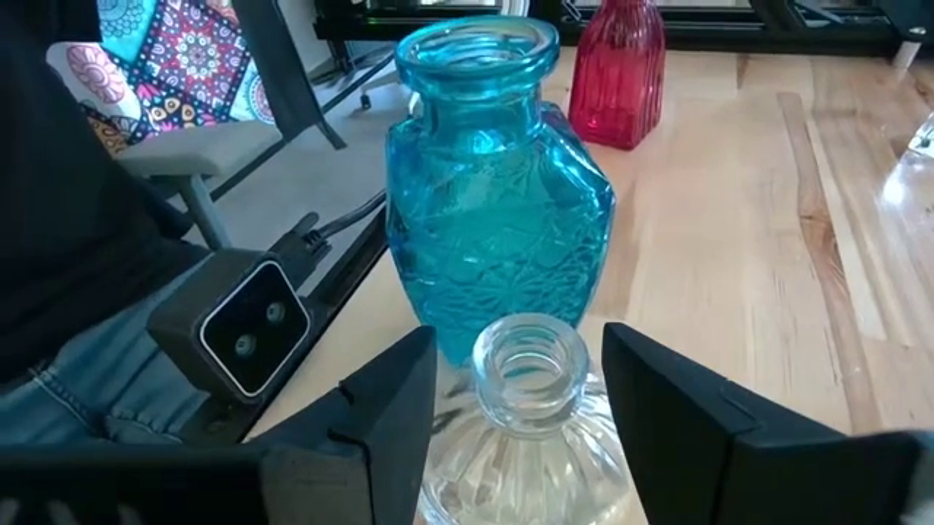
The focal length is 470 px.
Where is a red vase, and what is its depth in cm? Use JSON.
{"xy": [615, 111], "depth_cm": 31.4}
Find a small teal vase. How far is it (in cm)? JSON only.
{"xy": [501, 191], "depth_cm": 13.2}
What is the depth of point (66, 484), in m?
0.035
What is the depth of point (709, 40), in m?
0.441
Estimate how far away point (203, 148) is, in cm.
53.8
